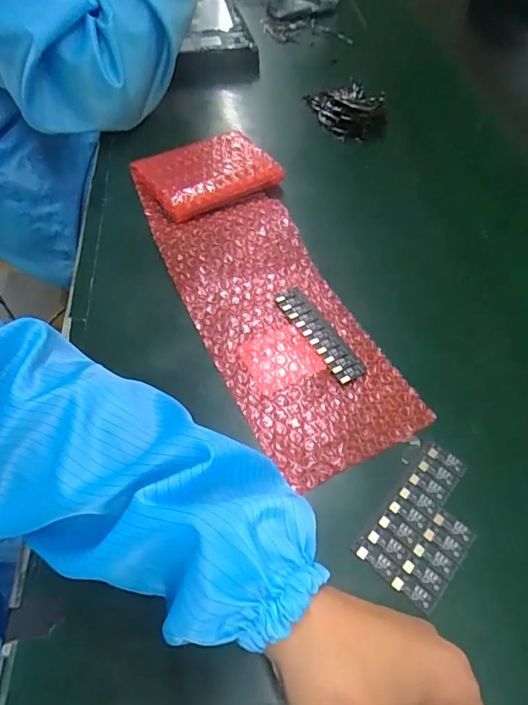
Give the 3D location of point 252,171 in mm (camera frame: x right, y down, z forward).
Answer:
(-12, -182, 441)

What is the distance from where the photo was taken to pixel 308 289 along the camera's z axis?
0.377 metres

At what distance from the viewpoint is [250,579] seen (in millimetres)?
183

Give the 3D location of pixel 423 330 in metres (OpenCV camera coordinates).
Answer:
(0.318, -0.043, 0.869)

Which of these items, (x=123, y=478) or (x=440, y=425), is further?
(x=440, y=425)

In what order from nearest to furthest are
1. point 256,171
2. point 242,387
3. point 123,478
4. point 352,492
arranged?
point 123,478 → point 352,492 → point 242,387 → point 256,171

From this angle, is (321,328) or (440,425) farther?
(321,328)

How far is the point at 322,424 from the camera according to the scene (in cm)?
30.6

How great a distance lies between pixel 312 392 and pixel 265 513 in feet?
0.440

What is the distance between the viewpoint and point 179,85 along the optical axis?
583 millimetres

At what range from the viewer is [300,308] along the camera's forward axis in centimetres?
36.1

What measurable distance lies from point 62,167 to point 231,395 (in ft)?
1.710

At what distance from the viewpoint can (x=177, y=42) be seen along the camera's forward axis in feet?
1.539

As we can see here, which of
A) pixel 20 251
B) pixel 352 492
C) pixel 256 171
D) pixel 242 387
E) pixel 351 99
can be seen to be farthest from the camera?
pixel 20 251

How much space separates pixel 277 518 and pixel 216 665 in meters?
0.105

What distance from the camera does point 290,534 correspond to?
0.678ft

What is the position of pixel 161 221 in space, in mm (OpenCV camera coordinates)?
(-100, -127, 425)

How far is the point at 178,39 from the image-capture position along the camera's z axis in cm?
46.6

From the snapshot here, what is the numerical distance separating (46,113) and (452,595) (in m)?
0.573

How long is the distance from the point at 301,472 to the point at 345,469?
0.097 ft

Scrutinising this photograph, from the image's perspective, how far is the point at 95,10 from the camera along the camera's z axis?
443 mm

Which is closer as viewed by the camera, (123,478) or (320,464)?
(123,478)

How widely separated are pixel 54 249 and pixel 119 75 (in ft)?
1.135
